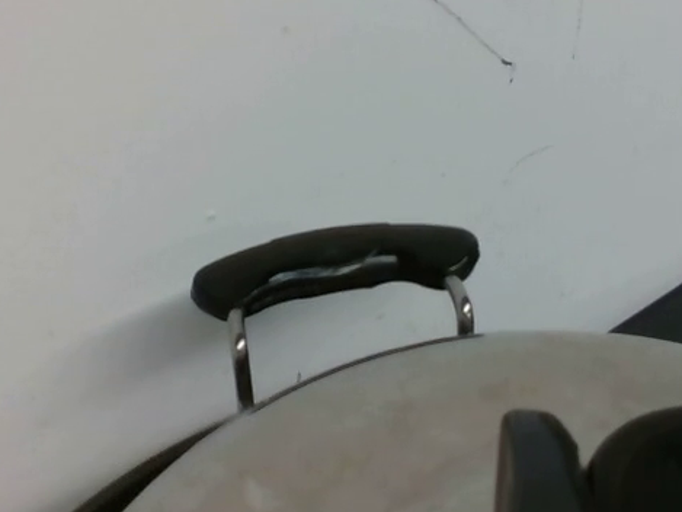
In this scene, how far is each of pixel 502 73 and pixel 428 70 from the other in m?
0.034

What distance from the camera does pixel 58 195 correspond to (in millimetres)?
235

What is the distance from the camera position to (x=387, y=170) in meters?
0.294

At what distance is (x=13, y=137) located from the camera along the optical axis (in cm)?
22.3

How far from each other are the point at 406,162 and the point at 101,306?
0.365ft

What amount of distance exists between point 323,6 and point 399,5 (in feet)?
0.092

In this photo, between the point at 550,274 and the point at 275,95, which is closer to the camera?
the point at 275,95

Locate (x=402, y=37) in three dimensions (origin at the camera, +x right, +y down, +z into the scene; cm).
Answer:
(1.9, -6.9, 27.8)

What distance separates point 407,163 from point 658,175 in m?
0.143

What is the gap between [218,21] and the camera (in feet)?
0.792

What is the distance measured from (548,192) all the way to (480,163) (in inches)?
1.68

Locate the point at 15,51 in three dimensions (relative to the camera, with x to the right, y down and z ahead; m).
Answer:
(-0.079, -0.050, 0.215)

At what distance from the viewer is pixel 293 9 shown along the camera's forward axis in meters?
0.253

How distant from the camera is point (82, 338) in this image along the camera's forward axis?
0.838ft

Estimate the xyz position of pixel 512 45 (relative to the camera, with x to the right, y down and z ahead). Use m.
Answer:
(0.060, -0.073, 0.306)

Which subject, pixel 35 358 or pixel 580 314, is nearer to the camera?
pixel 35 358

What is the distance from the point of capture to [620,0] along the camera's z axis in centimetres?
33.1

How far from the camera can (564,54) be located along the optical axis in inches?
12.71

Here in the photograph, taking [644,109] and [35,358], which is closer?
[35,358]

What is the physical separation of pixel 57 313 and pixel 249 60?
0.294ft

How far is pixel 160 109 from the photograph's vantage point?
0.241 meters
